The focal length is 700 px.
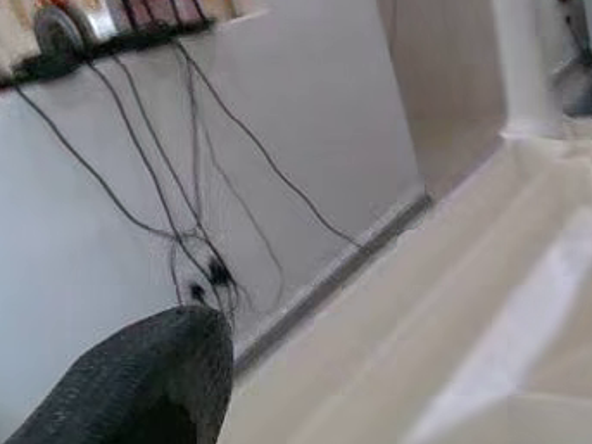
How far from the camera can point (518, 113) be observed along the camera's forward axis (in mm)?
495

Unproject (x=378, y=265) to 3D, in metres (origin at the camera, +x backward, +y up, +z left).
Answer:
(-0.365, -0.023, -0.044)

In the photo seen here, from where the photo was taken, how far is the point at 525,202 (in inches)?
16.67

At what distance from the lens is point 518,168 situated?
1.559ft

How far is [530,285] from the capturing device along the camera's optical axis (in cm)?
35.2

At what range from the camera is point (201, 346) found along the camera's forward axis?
0.298 ft

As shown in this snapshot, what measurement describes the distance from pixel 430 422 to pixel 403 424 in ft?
0.04

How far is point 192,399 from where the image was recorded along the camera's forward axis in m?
0.09

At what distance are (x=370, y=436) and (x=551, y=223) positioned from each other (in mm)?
183

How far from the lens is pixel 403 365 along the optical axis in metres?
0.32

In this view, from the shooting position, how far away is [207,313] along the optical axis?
0.321 ft

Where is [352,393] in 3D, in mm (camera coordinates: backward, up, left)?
(-302, -75, -25)

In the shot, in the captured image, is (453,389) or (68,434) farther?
(453,389)

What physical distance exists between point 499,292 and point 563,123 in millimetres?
204

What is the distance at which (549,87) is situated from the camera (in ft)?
1.63

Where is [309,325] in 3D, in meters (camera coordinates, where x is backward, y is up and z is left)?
(-0.324, -0.048, -0.007)

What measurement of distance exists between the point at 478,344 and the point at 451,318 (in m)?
0.02

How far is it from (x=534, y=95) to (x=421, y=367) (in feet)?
0.85

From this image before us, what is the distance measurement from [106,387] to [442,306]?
0.29 m
